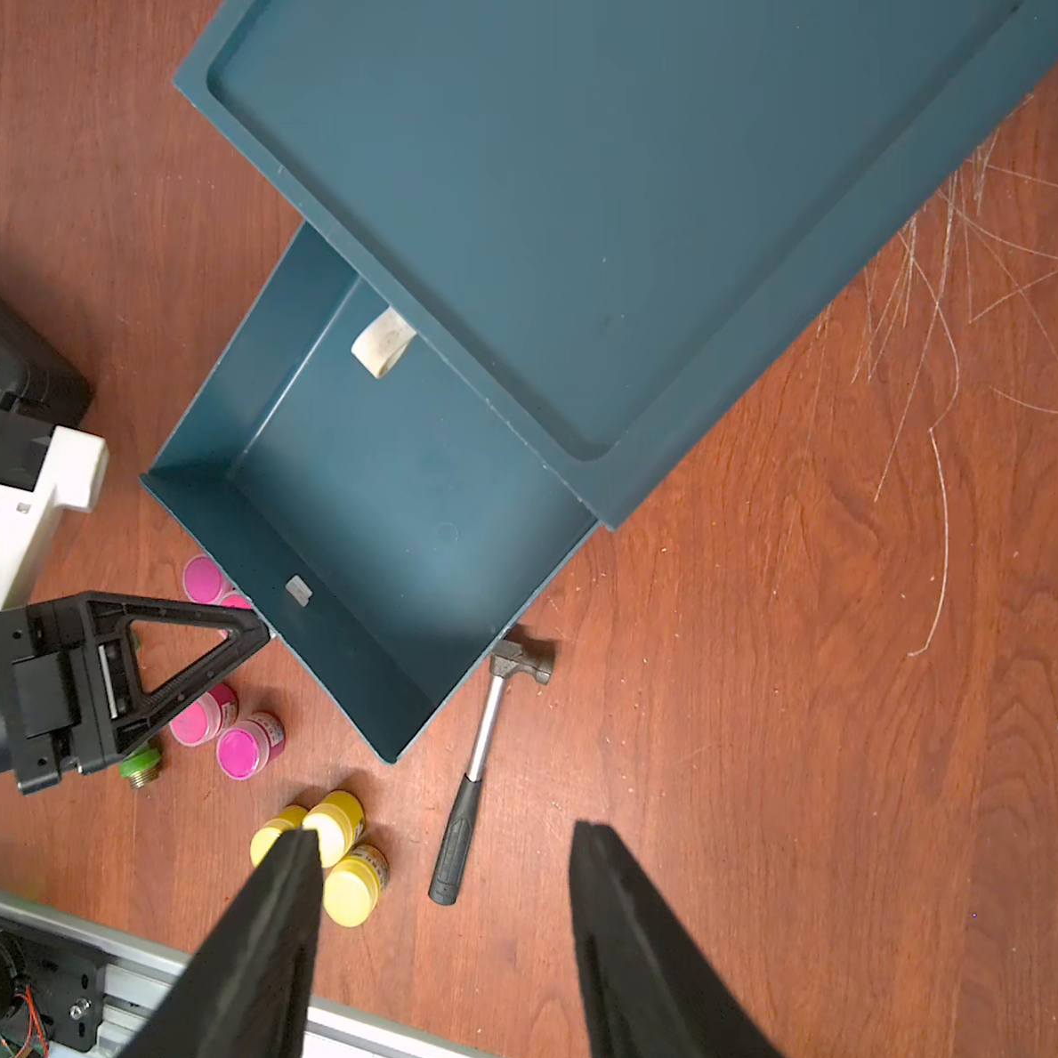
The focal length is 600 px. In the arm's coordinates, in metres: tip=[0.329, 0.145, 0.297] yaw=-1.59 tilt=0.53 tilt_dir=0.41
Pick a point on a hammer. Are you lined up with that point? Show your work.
Hammer: at (529, 661)
Where the gripper would land: (563, 621)
Offset right in the image ≈ -0.020 m
Offset up in the image ≈ -0.022 m
Image right, in the arm's axes = (cos(yaw), sin(yaw)) = (cos(-1.59), sin(-1.59)) = (-0.019, -1.000)
Image up, in the arm's axes = (-sin(yaw), cos(yaw)) = (1.000, -0.019)
Move = offset right × image right + offset up × image up = -0.020 × (-0.019, -1.000) + (-0.022) × (1.000, -0.019) = (-0.022, 0.020) m
Goal = tip + move = (0.329, 0.145) + (-0.022, 0.020) = (0.307, 0.165) m
Distance to move = √((-0.022)² + 0.020²) = 0.030 m
Lined up (within 0.02 m)? 0.030 ≥ 0.02, so no
